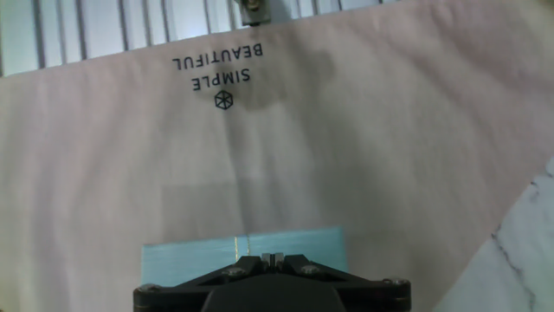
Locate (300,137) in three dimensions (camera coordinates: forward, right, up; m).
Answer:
(0.362, 0.020, 0.014)

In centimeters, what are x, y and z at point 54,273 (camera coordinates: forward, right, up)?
(34.6, -19.8, -10.6)

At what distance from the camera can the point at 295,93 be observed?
0.365 meters

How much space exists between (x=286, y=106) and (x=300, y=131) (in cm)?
2.7

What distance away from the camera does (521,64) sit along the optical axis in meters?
0.372

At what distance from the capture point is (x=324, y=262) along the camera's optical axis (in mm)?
287

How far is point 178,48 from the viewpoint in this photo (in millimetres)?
364

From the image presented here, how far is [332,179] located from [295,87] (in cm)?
9.2

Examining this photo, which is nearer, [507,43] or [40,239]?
[40,239]

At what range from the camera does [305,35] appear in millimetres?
369

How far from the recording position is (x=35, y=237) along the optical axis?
34.8cm

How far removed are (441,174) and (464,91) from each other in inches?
3.21

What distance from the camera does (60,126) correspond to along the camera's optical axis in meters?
0.356

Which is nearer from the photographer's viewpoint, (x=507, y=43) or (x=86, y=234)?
(x=86, y=234)

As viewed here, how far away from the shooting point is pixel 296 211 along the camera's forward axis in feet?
1.168

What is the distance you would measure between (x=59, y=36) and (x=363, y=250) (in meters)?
0.343

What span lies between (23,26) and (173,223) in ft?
0.760

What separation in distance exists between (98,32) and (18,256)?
0.213 meters

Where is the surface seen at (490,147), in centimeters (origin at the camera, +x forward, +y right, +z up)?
(36.5, 19.6, 0.4)

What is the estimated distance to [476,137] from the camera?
14.38 inches
